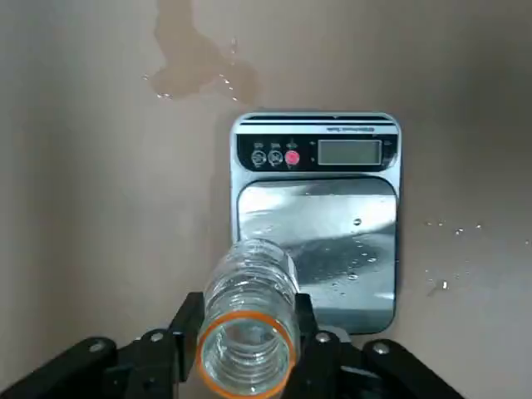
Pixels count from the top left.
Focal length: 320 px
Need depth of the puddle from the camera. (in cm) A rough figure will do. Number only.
29
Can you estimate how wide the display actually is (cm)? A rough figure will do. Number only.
2
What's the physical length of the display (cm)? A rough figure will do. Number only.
5
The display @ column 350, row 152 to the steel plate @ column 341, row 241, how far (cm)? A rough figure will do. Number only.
8
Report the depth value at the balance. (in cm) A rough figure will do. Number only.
27
